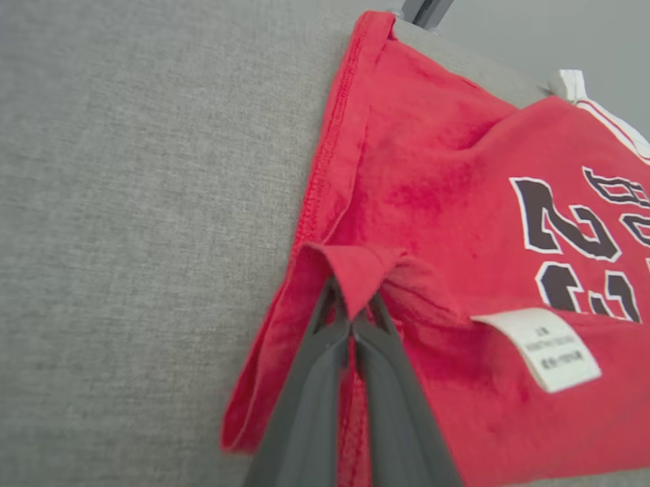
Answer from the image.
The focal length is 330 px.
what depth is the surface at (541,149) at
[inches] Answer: 7.8 inches
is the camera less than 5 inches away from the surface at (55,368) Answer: yep
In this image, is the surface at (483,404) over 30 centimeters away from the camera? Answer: nope
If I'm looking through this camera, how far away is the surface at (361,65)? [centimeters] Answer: 18.1 centimeters
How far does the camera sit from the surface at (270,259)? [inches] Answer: 4.7 inches
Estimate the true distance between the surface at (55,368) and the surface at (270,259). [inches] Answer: 2.6 inches
